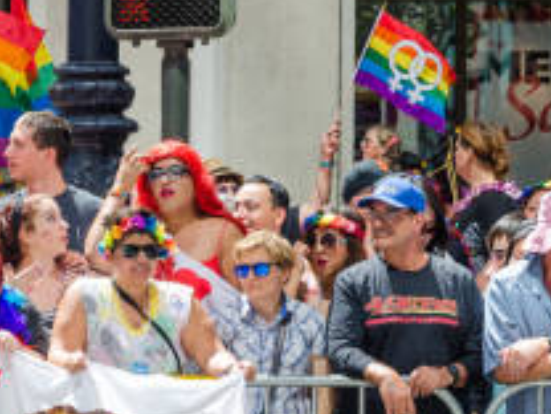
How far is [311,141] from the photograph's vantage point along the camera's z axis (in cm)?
1762

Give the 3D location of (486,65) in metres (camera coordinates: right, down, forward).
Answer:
(1.60, -1.07, 18.55)

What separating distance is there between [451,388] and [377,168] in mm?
3212

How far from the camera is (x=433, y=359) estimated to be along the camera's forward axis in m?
9.81

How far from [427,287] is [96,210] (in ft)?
5.78

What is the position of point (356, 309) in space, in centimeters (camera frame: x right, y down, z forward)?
(33, 41, 986)

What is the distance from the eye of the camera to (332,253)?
11.3 meters

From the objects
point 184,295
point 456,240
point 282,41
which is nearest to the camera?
point 184,295

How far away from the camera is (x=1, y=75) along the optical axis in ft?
42.3

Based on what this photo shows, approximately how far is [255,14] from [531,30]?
90.8 inches

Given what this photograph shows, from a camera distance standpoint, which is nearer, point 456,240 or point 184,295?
point 184,295

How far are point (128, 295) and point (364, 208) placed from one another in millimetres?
1031

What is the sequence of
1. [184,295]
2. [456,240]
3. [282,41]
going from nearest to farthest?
[184,295], [456,240], [282,41]

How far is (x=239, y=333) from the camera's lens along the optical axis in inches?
398

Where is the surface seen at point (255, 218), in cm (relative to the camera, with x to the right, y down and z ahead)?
(-9, 5, 1104)

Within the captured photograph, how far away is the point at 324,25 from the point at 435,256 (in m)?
7.81

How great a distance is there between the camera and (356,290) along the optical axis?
989 cm

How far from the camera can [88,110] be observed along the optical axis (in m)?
11.3

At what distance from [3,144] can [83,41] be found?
1.88m

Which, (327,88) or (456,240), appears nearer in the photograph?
(456,240)

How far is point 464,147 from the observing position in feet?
43.1

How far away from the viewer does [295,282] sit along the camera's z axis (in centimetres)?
1062
